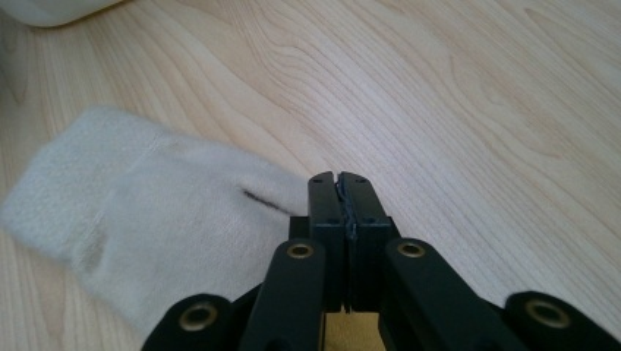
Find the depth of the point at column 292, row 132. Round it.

17 cm.

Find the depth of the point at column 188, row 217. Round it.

13 cm.

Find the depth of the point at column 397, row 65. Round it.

18 cm.

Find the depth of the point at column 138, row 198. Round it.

14 cm.

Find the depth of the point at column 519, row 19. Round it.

19 cm.

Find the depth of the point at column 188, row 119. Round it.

18 cm.

